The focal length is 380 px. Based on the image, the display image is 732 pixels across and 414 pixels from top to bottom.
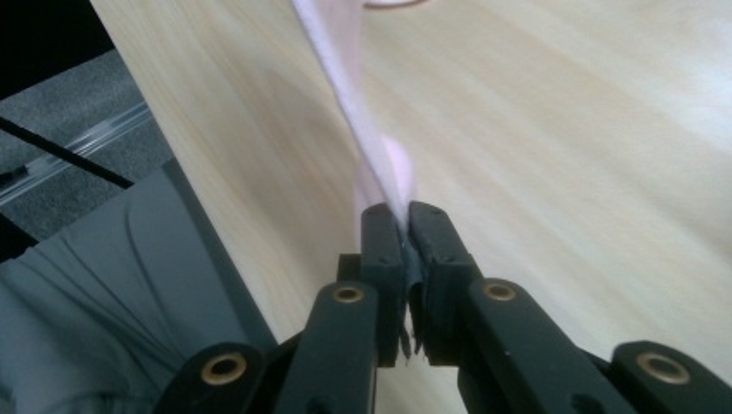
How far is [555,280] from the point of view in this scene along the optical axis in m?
0.135

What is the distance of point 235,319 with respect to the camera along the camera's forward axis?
21.0cm

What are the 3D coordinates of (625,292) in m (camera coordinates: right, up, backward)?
(0.090, -0.030, -0.129)

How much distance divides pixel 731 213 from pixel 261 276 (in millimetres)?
178

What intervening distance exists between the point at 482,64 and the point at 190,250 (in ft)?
0.637

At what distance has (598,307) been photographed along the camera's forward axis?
0.420 ft

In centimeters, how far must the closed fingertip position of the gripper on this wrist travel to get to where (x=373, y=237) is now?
2.8

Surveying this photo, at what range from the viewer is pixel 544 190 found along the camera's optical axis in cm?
15.2

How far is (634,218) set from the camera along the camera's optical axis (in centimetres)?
14.1

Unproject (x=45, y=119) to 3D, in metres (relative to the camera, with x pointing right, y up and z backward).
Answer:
(-0.977, 0.266, -1.139)

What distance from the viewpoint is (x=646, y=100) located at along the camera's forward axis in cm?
16.6

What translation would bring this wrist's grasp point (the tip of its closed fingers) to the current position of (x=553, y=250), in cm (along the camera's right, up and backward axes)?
(6.1, -1.0, -2.7)

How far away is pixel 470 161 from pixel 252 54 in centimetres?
14.2

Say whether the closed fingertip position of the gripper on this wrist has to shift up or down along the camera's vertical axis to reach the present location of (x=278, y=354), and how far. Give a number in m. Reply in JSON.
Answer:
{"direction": "down", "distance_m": 0.017}

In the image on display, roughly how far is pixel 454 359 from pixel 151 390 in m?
0.182

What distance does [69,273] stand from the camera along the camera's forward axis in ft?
0.733

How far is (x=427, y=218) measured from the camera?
0.095 meters

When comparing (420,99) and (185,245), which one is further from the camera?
(185,245)

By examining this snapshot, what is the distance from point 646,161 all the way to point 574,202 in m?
0.036

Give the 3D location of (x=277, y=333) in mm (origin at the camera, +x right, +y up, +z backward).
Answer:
(-33, -47, -139)

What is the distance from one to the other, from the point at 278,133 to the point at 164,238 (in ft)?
0.346

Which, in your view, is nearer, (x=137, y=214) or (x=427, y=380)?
(x=427, y=380)

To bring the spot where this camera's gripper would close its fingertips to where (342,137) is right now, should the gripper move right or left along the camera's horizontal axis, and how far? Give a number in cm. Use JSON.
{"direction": "left", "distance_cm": 2.0}

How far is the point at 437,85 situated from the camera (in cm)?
18.7

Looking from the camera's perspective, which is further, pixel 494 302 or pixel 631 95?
pixel 631 95

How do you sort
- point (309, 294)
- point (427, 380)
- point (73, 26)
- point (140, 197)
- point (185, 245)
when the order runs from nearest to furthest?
point (427, 380) → point (309, 294) → point (185, 245) → point (140, 197) → point (73, 26)

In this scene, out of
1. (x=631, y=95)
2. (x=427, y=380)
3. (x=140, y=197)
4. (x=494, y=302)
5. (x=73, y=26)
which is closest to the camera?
(x=494, y=302)
